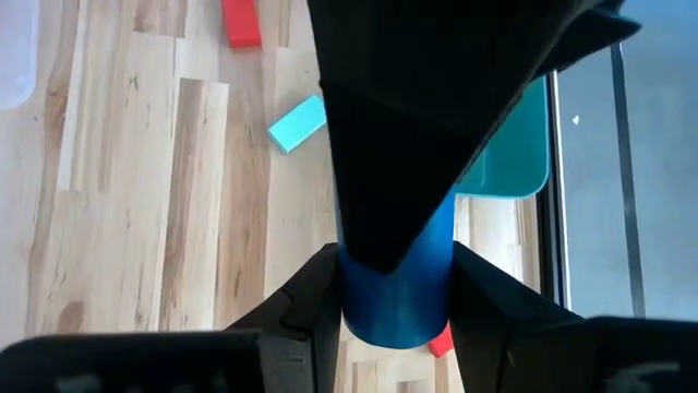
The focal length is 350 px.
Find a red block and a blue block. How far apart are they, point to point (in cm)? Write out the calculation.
Red block: at (243, 34), depth ≈ 34.6 cm
Blue block: at (303, 120), depth ≈ 35.1 cm
Offset across the image ≈ 10.3 cm
Depth offset = 35.1 - 34.6 = 0.5 cm
Straight-line distance = √(offset across the image² + depth offset²) = √(10.3² + 0.5²) = 10.3 cm
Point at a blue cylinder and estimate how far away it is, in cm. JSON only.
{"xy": [396, 301], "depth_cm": 8.2}
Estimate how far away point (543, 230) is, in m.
0.427
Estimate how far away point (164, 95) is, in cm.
33.1
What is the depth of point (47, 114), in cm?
30.2
